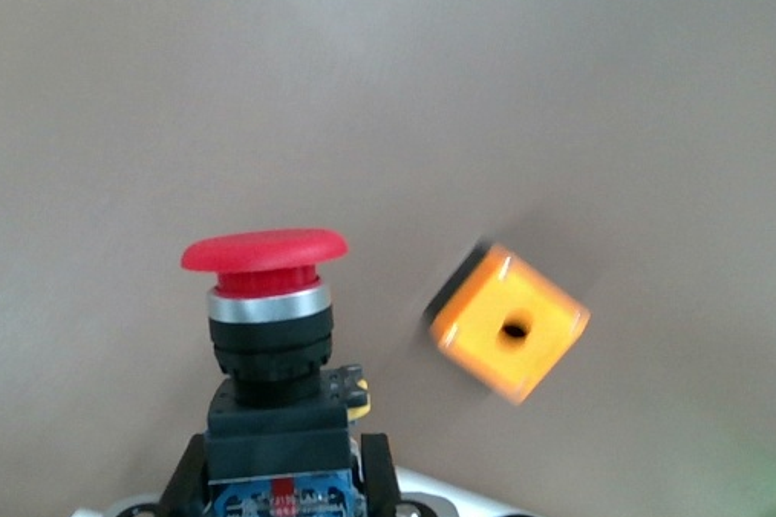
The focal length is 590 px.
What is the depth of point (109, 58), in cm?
42.3
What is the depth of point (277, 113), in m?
0.43
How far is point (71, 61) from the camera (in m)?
0.42
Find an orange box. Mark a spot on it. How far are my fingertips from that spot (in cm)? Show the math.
Where the fingertips would meet: pixel (288, 464), depth ≈ 16.4 cm
Orange box: pixel (502, 321), depth ≈ 41.2 cm
Forward = object depth - fingertip depth = 41.2 - 16.4 = 24.8 cm
Right of the fingertips ≈ 13.2 cm
Down from the fingertips ≈ -0.9 cm
Distance = √(forward² + right² + down²) = √(24.8² + 13.2² + (-0.9)²) = 28.1 cm
